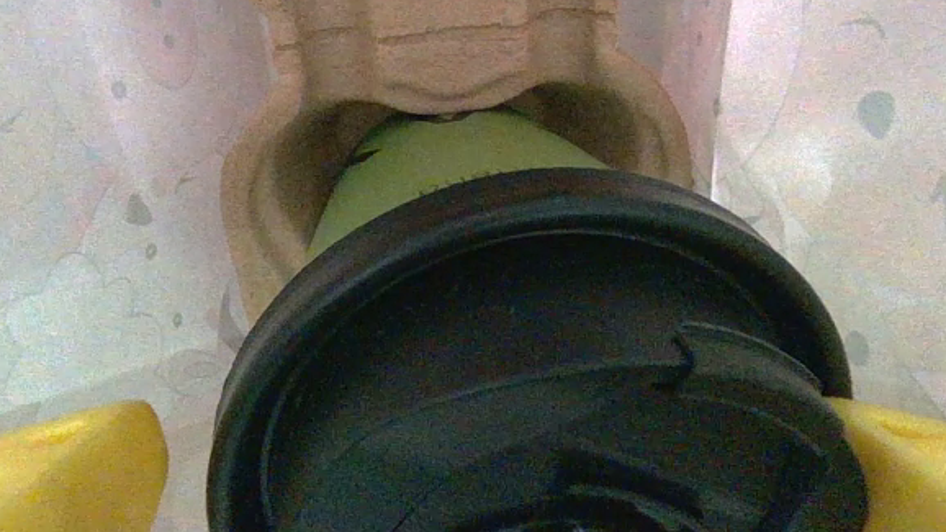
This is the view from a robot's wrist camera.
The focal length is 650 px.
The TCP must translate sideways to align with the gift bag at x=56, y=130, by 11.6 centimetres left.
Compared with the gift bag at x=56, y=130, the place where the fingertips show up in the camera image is lower.
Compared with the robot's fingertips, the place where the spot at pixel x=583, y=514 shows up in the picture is lower.
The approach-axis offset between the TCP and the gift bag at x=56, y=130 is 9.8 centimetres.
